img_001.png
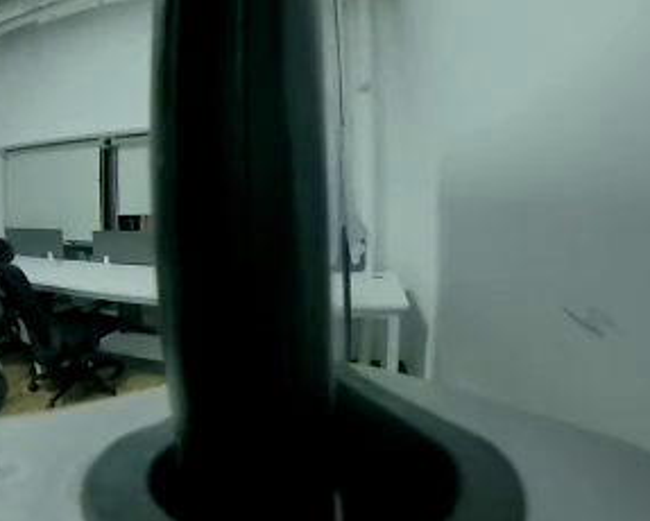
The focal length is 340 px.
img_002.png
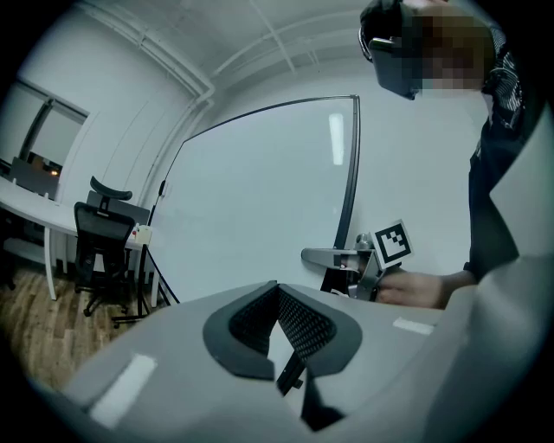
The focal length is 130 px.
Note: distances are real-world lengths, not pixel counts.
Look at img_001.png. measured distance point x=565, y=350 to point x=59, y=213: 3.30 metres.
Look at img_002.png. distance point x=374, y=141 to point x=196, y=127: 2.20 metres.
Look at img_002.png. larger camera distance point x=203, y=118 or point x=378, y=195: Point x=203, y=118.
